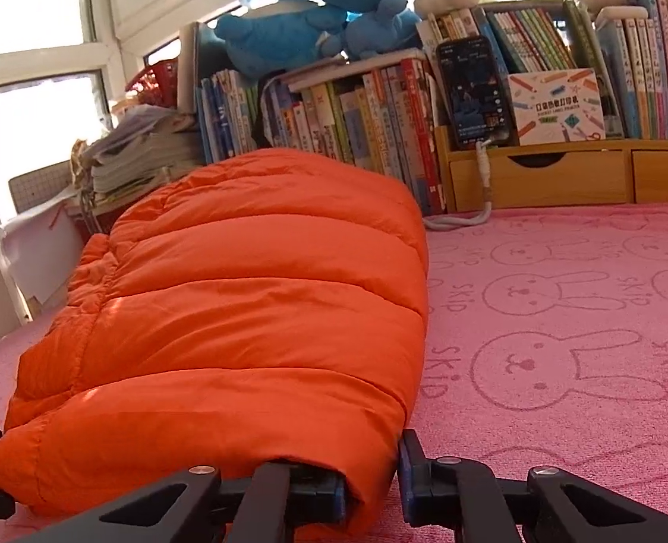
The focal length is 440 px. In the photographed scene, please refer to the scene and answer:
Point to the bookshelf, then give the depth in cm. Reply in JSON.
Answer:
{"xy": [543, 183], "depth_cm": 51.1}

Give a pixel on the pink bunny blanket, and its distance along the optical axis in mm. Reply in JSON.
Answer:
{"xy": [633, 342], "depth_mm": 206}

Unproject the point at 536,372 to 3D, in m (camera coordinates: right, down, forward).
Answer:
(0.104, 0.050, 0.207)

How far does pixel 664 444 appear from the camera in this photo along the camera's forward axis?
132 millimetres

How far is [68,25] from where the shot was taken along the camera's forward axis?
32.48 inches

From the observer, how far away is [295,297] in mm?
167

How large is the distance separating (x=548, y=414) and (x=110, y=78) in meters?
1.145

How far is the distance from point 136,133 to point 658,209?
30.55 inches

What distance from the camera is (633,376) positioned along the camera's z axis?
0.178 metres

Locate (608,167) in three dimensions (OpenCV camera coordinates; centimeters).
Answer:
(33.5, -14.3, 46.9)

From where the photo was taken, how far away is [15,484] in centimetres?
14.8

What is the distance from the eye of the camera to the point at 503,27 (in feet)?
1.743

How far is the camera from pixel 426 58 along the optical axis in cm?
57.6

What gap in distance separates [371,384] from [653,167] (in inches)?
20.40

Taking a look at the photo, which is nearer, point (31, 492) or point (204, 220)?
point (31, 492)

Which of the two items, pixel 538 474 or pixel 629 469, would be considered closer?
pixel 538 474

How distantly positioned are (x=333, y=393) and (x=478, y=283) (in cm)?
24.6

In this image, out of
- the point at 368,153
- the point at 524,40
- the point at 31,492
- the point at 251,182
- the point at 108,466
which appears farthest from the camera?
the point at 368,153

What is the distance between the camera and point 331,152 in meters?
0.653
